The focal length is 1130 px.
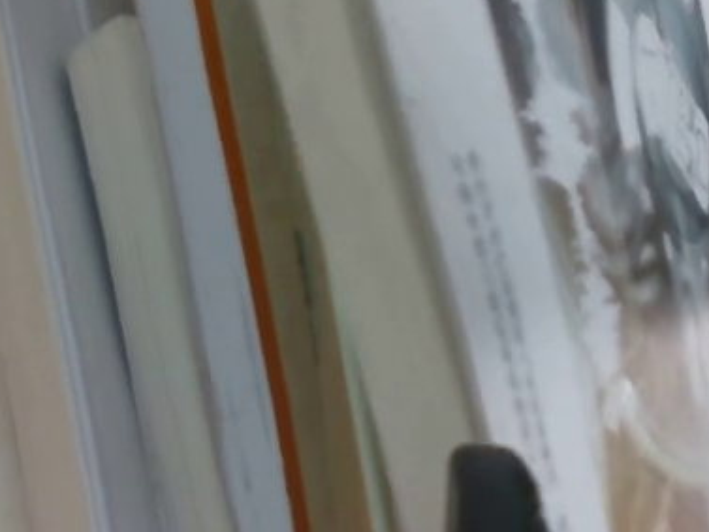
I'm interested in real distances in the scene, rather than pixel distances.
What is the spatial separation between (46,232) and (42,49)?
1.44 inches

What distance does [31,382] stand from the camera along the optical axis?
9.61 inches

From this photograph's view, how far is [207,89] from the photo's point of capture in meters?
0.214

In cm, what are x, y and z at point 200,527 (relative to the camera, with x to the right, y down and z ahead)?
(-3.1, 5.2, 22.7)

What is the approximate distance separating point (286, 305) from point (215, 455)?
0.033 m

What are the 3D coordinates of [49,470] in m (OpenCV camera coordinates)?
(-0.065, 0.044, 0.242)

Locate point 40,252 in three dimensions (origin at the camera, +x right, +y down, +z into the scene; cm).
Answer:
(-6.3, -0.3, 22.4)

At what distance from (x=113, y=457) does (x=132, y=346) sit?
22mm

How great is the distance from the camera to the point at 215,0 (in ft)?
0.708

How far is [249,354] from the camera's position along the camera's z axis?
0.710 feet

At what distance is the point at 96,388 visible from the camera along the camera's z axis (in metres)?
0.225

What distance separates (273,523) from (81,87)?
0.307ft

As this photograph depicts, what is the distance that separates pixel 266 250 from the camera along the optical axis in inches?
8.60

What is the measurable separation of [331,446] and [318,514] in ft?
0.043

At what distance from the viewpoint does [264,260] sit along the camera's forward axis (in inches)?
8.58

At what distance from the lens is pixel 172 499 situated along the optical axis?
23.0 cm

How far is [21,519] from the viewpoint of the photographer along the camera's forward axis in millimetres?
253
